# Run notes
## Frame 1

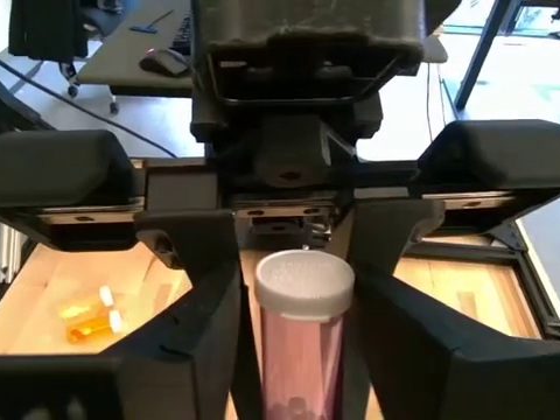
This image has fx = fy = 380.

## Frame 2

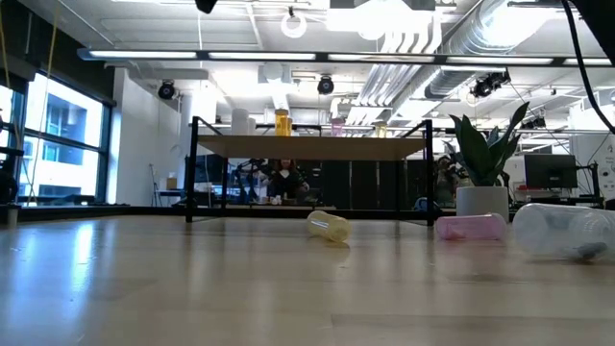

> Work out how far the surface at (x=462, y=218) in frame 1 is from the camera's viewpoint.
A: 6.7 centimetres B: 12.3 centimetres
B
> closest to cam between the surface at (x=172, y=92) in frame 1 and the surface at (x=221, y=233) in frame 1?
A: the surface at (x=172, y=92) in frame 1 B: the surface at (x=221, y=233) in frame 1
B
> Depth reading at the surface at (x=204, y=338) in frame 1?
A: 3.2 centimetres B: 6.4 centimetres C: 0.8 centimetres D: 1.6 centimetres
B
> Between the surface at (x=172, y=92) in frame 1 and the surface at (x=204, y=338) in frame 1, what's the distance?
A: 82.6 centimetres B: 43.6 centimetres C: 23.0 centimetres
A
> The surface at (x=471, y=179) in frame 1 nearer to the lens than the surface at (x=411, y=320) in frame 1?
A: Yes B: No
B
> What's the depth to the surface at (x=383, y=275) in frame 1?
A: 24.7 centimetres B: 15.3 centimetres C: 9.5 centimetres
C
